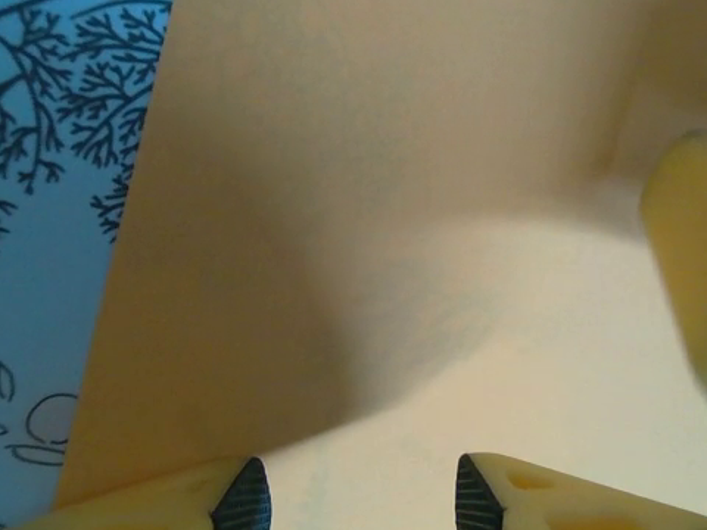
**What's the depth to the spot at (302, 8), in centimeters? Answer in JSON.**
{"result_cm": 7.6}

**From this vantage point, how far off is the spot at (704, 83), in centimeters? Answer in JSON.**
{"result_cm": 14.1}

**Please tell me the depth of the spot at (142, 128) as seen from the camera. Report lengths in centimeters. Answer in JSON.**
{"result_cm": 6.8}

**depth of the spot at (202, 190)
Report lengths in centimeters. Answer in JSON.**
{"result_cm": 7.5}

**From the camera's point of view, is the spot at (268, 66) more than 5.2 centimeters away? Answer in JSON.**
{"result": true}

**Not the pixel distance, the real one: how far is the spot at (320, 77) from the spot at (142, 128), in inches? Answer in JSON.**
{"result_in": 1.0}

